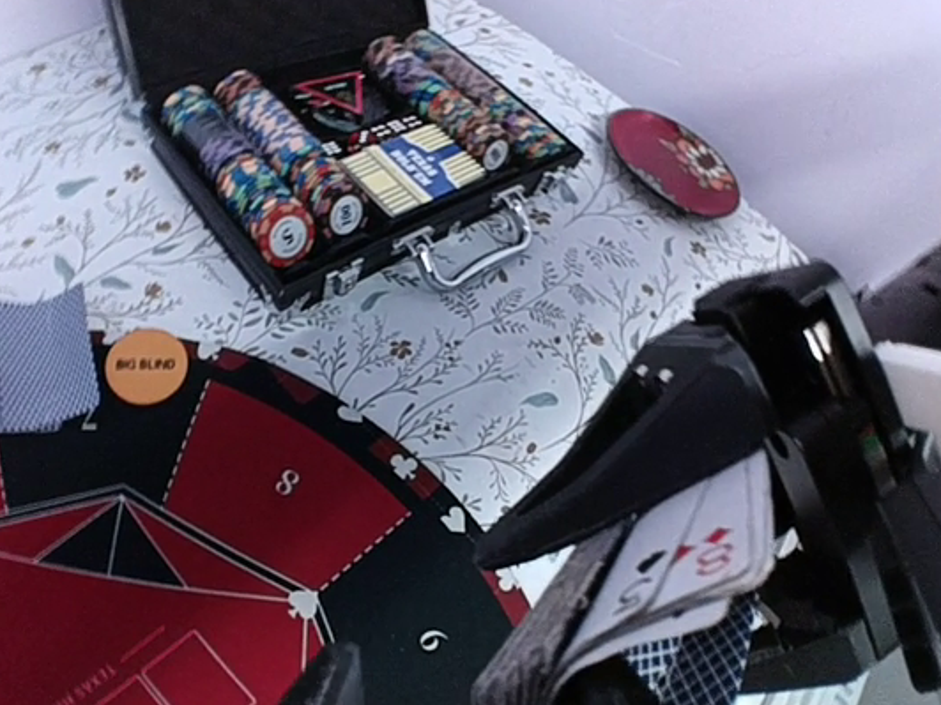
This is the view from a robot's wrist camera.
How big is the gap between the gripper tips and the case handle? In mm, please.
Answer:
Something like 383 millimetres.
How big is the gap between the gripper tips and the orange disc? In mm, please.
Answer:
Something like 283 millimetres.
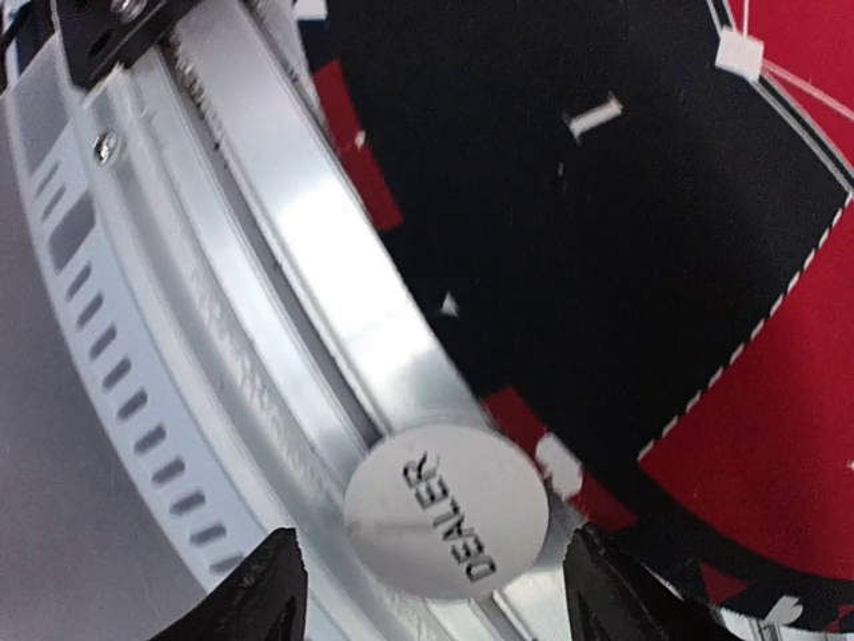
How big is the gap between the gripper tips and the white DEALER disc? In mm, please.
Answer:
Something like 11 millimetres.
